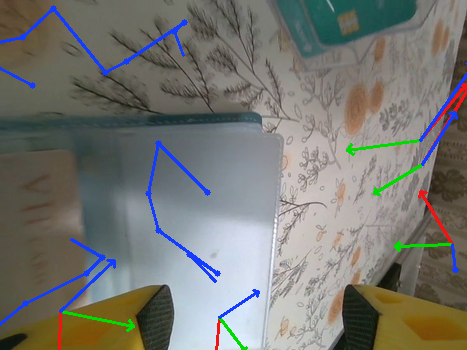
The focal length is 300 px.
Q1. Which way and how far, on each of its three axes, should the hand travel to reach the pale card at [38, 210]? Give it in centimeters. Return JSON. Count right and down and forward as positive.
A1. {"right_cm": -6, "down_cm": -3, "forward_cm": 0}

